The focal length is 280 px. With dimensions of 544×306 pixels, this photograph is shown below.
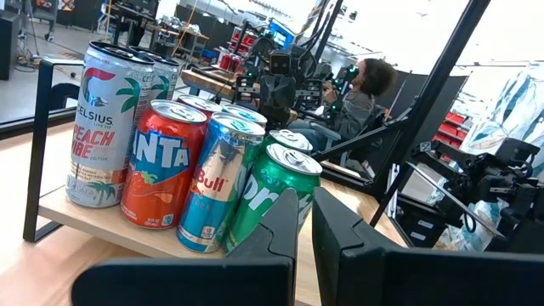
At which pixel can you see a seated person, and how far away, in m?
(369, 85), 2.047 m

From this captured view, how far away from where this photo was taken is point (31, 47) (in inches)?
139.75

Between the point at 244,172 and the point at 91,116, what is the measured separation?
147 millimetres

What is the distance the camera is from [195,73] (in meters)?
1.74

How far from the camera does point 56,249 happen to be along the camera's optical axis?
277 mm

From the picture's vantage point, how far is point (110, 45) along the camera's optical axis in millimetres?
264

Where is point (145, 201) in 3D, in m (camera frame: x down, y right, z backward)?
(0.045, -0.122, -0.262)

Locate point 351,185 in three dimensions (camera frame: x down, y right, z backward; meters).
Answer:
(0.088, 0.225, -0.797)

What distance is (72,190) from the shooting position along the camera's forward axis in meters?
0.28

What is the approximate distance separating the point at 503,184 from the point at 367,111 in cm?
146.5

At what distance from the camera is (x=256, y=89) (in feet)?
2.00

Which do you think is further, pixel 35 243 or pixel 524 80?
pixel 524 80

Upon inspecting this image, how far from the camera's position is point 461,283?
0.04 metres

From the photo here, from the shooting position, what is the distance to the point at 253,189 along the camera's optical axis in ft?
0.88

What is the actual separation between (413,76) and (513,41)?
1.48m

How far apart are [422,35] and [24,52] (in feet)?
18.49

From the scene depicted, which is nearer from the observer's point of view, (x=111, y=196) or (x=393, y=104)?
(x=111, y=196)

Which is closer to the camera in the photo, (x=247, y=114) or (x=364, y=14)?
(x=247, y=114)
